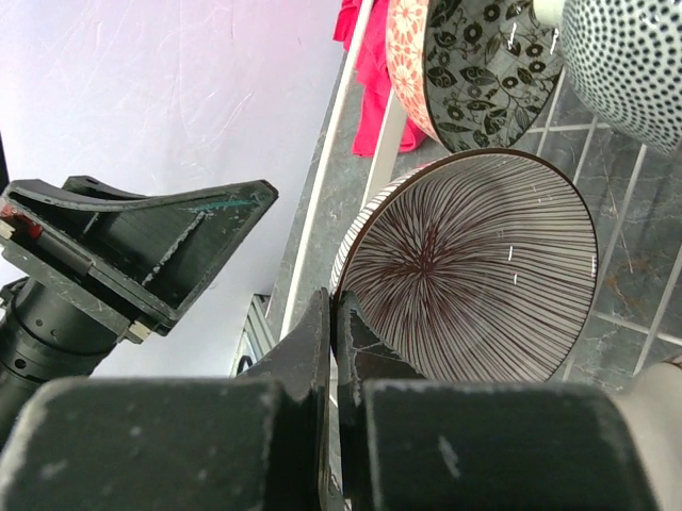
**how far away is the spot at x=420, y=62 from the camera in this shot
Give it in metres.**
0.160

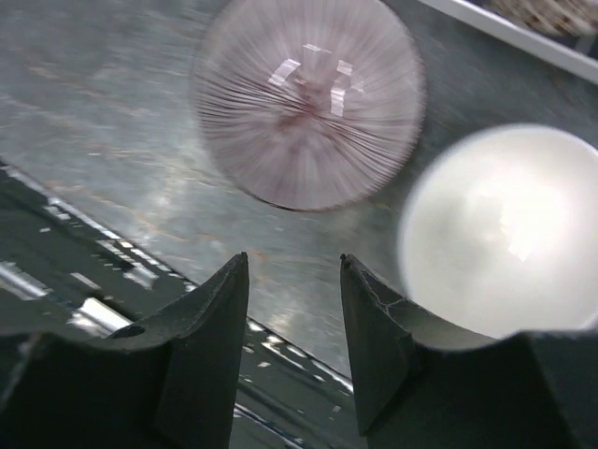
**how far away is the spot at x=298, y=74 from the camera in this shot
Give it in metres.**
0.226

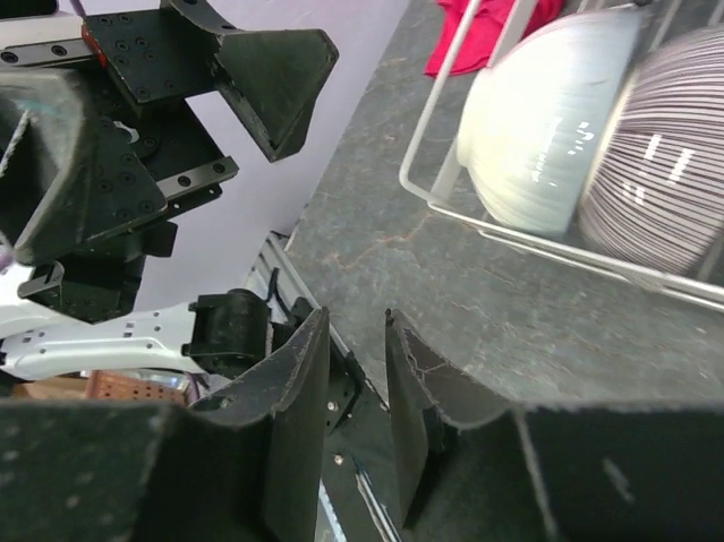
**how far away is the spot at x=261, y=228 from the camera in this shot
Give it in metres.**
0.768

